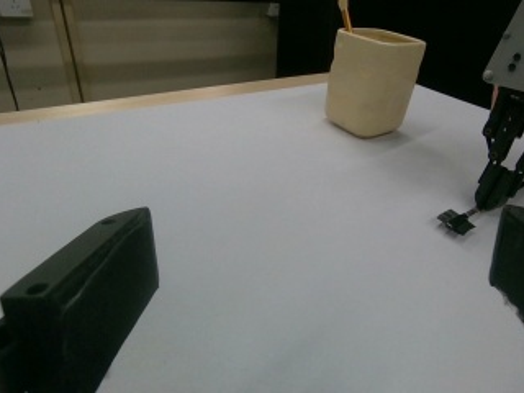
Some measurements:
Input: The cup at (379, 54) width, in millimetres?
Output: 100 millimetres
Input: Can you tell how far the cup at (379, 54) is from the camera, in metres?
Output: 0.369 metres
